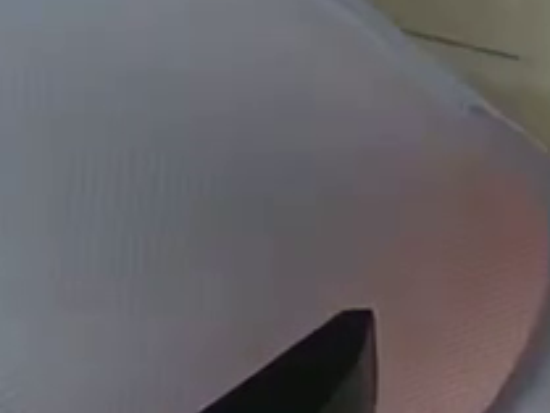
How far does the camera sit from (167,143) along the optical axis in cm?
13.0

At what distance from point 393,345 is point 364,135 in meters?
0.033

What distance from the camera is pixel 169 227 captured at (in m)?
0.133

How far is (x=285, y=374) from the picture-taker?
8.8 cm

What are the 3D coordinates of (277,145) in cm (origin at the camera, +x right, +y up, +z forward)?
(0.1, 0.9, 13.0)

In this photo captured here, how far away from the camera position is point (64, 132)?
0.427ft

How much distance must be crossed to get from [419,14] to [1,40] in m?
0.057

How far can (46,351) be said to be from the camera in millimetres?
140

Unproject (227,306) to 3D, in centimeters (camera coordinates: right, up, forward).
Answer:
(-0.6, -1.5, 13.6)

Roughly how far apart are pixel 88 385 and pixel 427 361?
0.052 metres

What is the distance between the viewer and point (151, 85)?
12.8cm

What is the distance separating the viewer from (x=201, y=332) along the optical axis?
0.137 metres

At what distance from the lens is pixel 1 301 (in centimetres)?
13.8

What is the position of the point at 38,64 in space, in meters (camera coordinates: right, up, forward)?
(-0.031, 0.019, 0.128)

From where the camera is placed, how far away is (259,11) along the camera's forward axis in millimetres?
125

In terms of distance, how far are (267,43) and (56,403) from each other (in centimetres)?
6.4

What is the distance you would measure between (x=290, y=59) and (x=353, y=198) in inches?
0.88
